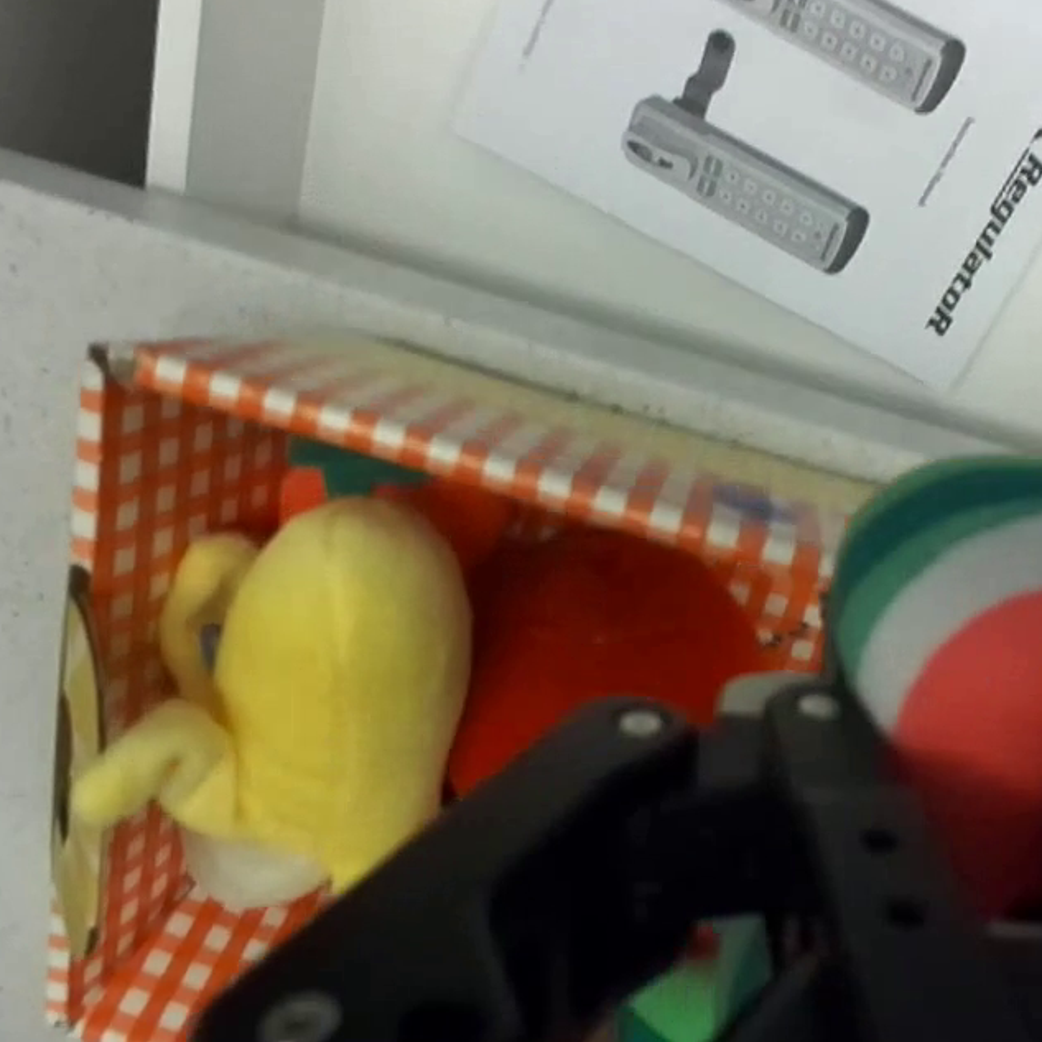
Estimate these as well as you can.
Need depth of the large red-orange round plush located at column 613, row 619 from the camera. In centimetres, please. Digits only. 27.5
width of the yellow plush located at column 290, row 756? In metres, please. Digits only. 0.071
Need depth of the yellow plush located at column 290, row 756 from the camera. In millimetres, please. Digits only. 242
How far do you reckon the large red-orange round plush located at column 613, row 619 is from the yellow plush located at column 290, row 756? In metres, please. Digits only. 0.075
